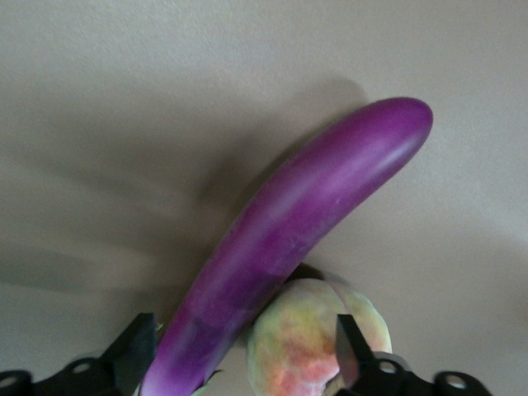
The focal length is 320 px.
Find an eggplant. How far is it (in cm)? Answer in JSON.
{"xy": [355, 156], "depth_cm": 13.8}
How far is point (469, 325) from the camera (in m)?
0.285
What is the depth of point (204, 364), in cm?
16.2
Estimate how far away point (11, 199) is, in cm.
14.4
